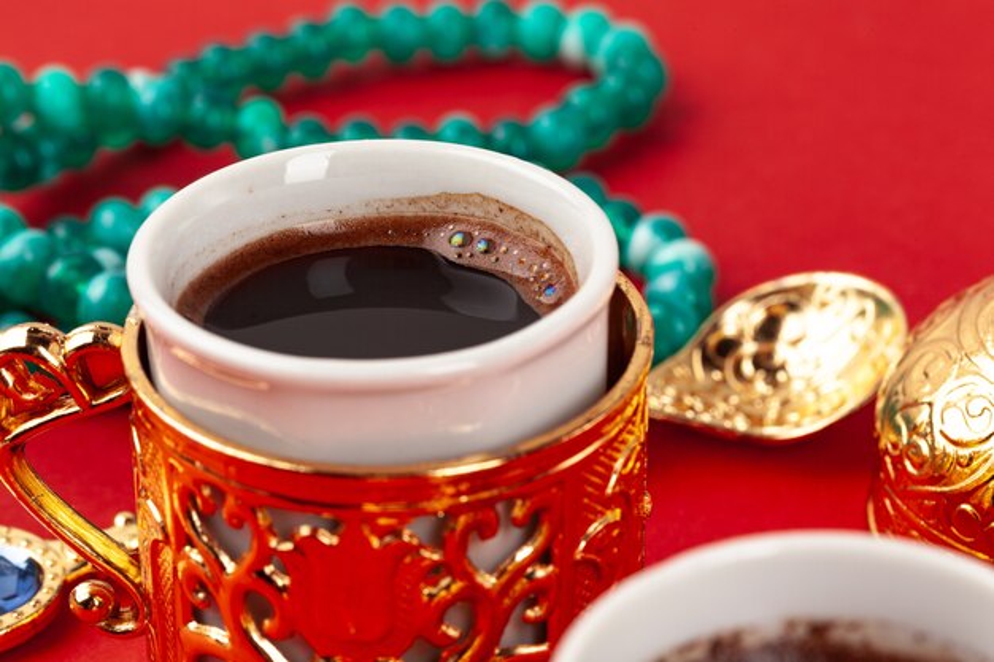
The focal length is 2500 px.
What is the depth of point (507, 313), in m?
0.317
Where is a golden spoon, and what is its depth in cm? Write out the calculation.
Position in the image: (783, 357)
Edge pixels: (650, 408), (901, 313)
Apparent size = sqrt((901 - 650)**2 + (408 - 313)**2) = 268 px
Physical size ~ 4.4 cm
Depth = focal length * physical size / apparent size = 2500 * 4.4 / 268 = 41.0 cm
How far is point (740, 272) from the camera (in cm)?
45.2
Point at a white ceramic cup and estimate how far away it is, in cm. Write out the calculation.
Position in the image: (370, 388)
Edge pixels: (132, 292), (604, 331)
Apparent size = sqrt((604 - 132)**2 + (331 - 292)**2) = 474 px
Physical size ~ 5.5 cm
Depth = focal length * physical size / apparent size = 2500 * 5.5 / 474 = 29.0 cm
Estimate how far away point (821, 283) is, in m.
0.417
